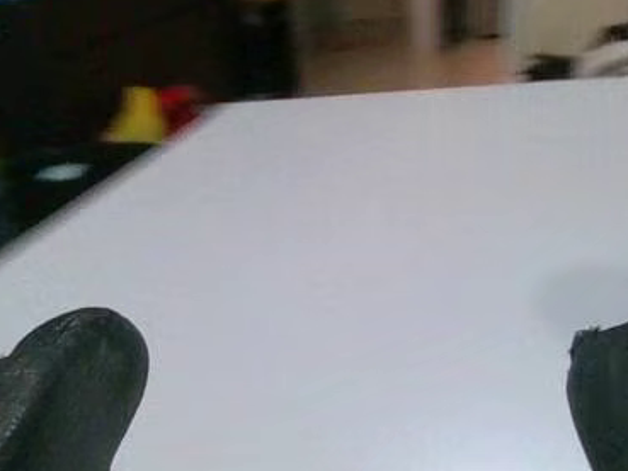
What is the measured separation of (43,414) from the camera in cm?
7.0

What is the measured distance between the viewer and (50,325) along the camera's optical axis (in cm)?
8.9

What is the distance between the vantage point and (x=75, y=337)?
8.5cm

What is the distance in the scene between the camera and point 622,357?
8.7 centimetres

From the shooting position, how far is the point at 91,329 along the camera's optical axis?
0.292 feet

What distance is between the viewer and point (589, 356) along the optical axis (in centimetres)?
9.6

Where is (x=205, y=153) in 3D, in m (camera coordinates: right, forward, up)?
(-0.121, 0.784, 0.089)

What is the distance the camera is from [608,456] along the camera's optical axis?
0.090 m

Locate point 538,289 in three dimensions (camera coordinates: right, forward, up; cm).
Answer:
(12.7, 39.8, -3.2)

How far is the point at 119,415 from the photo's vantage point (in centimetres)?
9.1

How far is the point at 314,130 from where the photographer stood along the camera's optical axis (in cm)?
80.7
